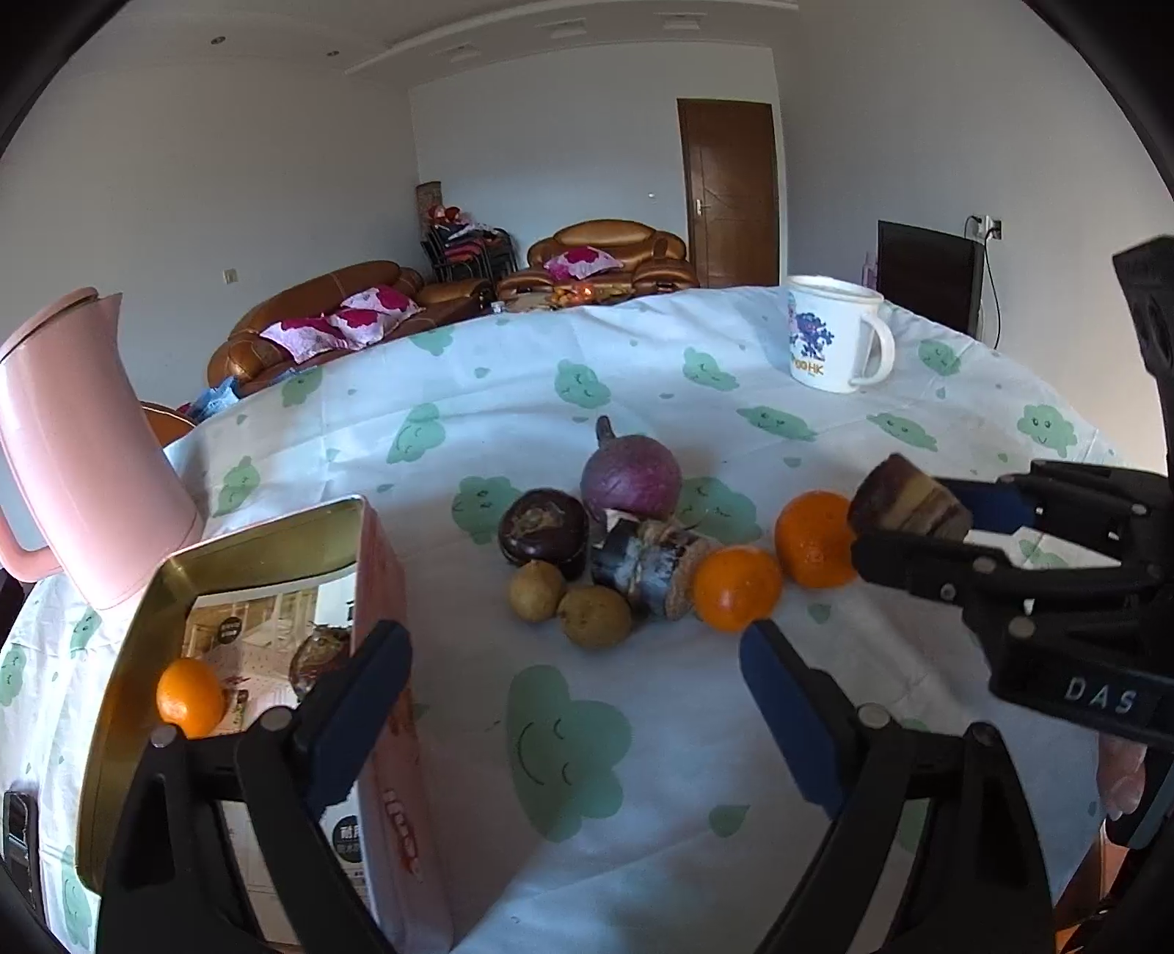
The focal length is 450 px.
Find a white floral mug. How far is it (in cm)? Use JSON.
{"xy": [833, 319], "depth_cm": 31.4}
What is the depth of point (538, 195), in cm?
350.0
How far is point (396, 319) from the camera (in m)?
2.52
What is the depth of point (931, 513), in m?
0.11
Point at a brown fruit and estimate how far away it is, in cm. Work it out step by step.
Position in the image: (593, 614)
Endpoints: (561, 623), (630, 611)
Apparent span = sqrt((630 - 561)**2 + (623 - 611)**2) = 70 px
Physical span ~ 2.7 cm
Distance from the camera = focal length * physical span / apparent span = 450 * 2.7 / 70 = 17.4 cm
